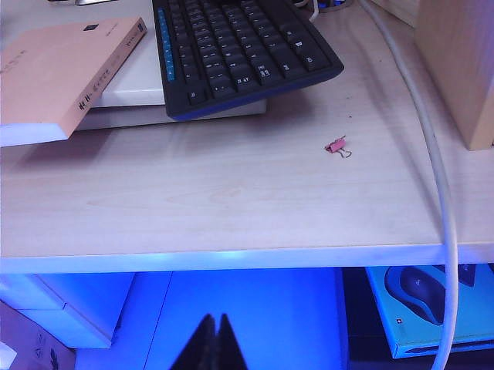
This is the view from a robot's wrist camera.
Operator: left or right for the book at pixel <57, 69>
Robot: Left
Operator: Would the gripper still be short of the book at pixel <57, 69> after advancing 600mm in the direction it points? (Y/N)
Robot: N
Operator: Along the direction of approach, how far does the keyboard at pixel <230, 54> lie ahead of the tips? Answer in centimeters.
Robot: About 26.0cm
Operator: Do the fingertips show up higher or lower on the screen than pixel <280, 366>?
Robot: Higher
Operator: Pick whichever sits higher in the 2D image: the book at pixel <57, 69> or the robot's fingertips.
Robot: The book at pixel <57, 69>
